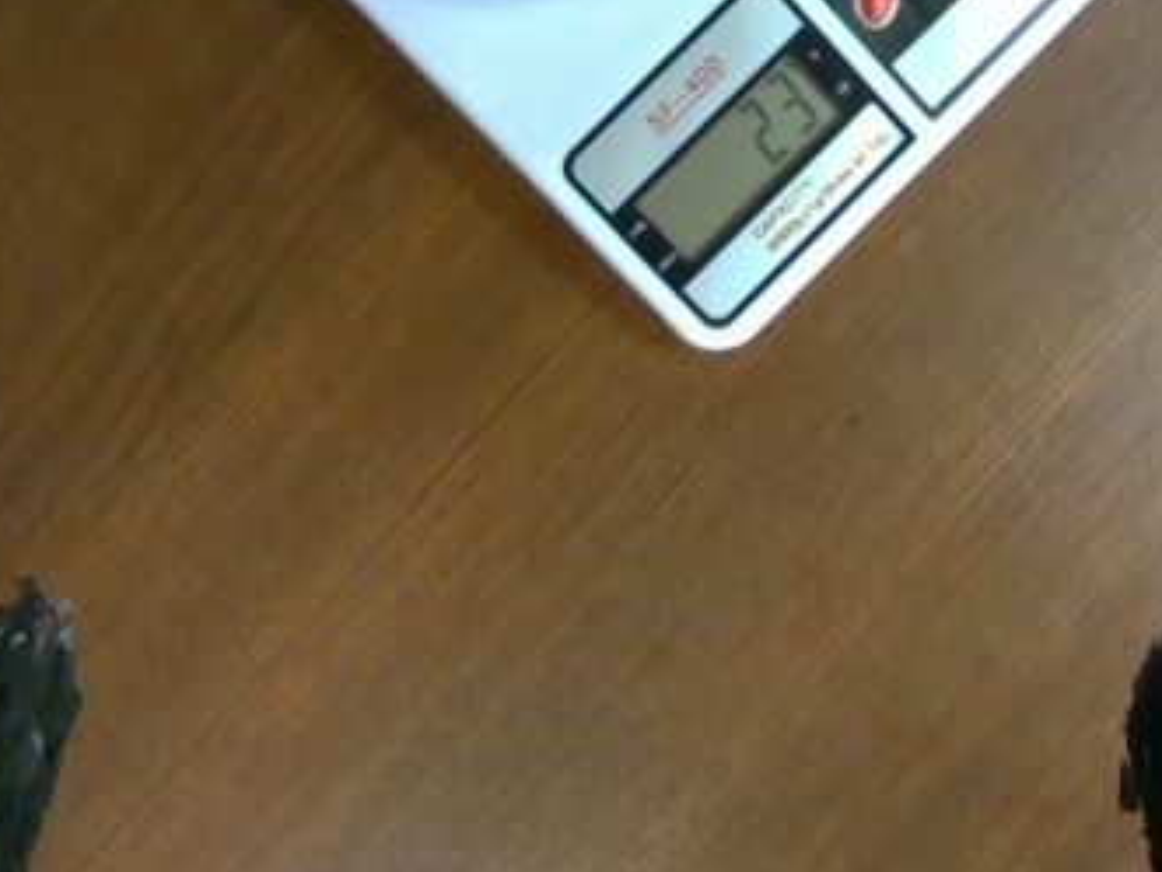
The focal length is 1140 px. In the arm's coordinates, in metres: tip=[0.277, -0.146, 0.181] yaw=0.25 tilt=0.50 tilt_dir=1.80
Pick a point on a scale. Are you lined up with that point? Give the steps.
Scale: pixel (726, 15)
Going straight down, the gripper lands at: (606, 445)
Error right in the image ~ 0.026 m
Error up in the image ~ 0.104 m
Image right, in the arm's axes = (cos(yaw), sin(yaw)) = (cos(0.25), sin(0.25)) = (0.969, 0.247)
Image up, in the arm's axes = (-sin(yaw), cos(yaw)) = (-0.247, 0.969)
Move = error right * image right + error up * image up = 0.026 * (0.969, 0.247) + 0.104 * (-0.247, 0.969) = (0.000, 0.107) m
Target = tip + move = (0.277, -0.146) + (0.000, 0.107) = (0.277, -0.039) m
Length of the move = sqrt(0.000**2 + 0.107**2) = 0.107 m
Lined up (within 0.02 m)? 0.107 >= 0.02, so no
